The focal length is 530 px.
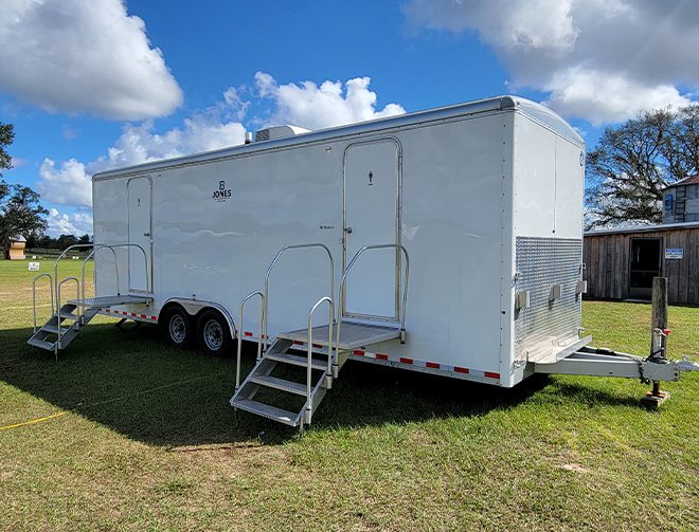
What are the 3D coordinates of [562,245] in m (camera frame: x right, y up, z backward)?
(2.34, 0.22, -5.76)

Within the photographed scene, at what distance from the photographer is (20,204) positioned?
211ft

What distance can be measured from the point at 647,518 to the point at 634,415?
1.93 m

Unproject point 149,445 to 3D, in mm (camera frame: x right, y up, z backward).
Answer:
(-1694, -1528, -4461)

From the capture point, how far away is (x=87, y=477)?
3912 mm

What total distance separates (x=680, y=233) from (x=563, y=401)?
12317 millimetres

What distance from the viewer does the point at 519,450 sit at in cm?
425

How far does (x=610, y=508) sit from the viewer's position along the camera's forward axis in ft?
11.1

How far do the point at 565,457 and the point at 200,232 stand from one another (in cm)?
549

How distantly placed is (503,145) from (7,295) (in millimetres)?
17572

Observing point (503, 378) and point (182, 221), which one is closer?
point (503, 378)

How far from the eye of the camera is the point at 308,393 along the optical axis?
174 inches

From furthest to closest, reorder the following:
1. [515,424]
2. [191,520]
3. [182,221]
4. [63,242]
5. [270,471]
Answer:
[63,242]
[182,221]
[515,424]
[270,471]
[191,520]

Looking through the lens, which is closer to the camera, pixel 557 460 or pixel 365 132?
pixel 557 460

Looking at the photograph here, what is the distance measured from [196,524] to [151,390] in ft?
9.87

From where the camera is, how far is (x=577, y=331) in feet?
20.3

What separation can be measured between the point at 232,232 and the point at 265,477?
12.8ft

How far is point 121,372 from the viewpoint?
6.86 meters

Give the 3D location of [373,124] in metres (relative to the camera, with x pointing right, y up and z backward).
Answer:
(0.25, 1.48, -5.48)

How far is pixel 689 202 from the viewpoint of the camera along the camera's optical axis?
1018 inches

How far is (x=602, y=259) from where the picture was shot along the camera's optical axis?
16656 millimetres

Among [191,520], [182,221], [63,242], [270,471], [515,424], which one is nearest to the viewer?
[191,520]

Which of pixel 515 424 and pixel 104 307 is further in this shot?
pixel 104 307
